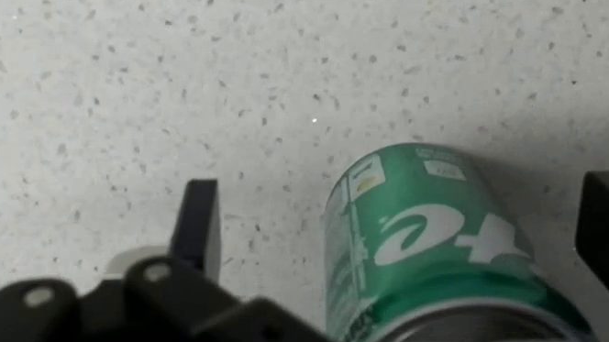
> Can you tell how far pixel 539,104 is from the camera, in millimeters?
Maybe 218 millimeters.
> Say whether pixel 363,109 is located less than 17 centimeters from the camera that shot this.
No.
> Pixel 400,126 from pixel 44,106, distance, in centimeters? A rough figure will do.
12 centimeters or so.
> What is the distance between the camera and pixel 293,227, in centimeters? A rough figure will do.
It's about 23 centimeters away.
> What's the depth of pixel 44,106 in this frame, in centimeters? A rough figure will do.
About 22 centimeters from the camera.
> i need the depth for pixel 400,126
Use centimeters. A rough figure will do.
It's roughly 22 centimeters from the lens.
